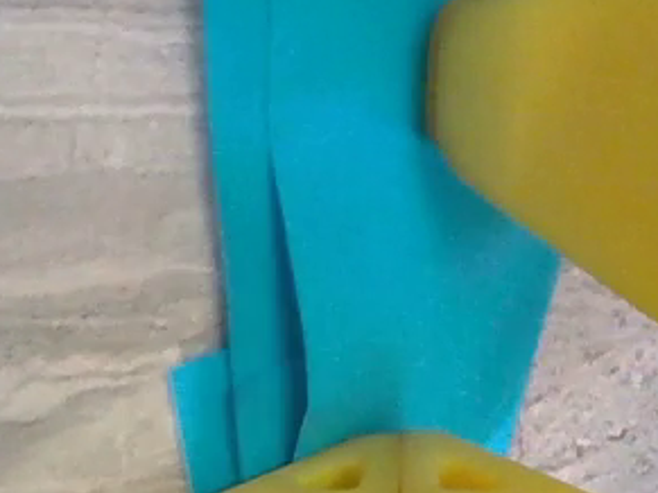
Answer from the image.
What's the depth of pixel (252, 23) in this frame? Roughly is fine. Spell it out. Seven centimetres.
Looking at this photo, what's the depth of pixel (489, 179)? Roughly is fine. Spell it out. Eight centimetres.
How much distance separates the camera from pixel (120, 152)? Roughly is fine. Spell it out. Seven centimetres.
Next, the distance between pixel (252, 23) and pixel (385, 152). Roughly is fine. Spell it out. Two centimetres.
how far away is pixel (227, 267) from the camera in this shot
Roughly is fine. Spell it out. Eight centimetres.
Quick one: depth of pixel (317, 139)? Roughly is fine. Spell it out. Eight centimetres.
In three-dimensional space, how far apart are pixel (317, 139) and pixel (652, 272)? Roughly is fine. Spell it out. Three centimetres.
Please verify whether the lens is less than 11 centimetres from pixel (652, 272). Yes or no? Yes.
